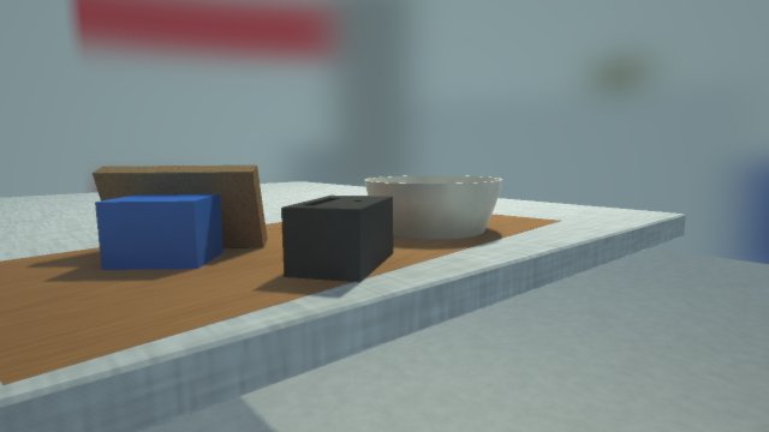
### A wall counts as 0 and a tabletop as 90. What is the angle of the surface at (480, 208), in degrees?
18°

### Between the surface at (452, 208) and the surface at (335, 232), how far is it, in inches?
6.1 inches

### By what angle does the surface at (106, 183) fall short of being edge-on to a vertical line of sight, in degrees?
19°

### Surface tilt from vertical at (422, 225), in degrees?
21°

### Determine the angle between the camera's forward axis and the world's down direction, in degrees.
82°

